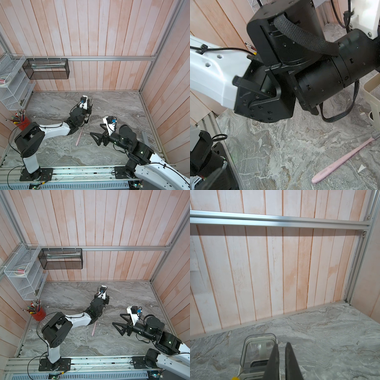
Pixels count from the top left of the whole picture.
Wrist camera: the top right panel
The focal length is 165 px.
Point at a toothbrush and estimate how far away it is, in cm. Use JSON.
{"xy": [342, 159], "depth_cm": 37.6}
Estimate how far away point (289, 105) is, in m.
0.217
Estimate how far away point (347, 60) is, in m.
0.198
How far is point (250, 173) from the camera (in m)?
0.452
